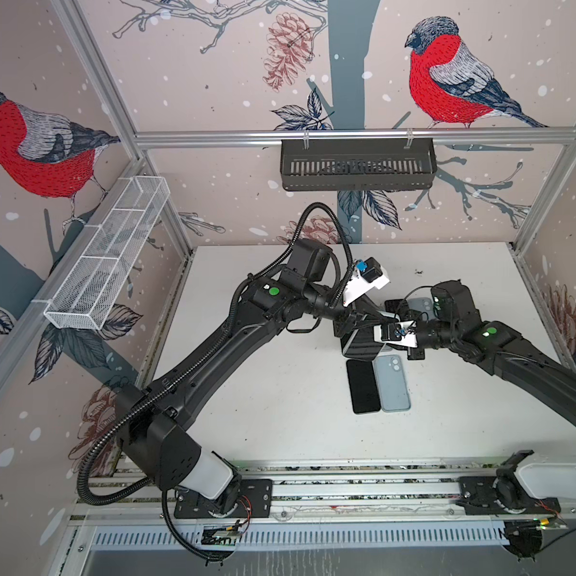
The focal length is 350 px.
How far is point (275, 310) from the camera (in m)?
0.513
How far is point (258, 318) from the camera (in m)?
0.506
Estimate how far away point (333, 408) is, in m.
0.871
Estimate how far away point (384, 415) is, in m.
0.867
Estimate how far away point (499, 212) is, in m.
1.196
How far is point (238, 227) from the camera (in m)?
1.235
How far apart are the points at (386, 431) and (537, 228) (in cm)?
86.0
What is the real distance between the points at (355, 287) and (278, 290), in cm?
14.1
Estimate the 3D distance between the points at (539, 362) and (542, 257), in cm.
76.7
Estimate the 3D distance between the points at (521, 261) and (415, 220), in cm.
42.1
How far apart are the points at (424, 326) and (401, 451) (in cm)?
33.1
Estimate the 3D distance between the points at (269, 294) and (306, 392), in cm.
46.1
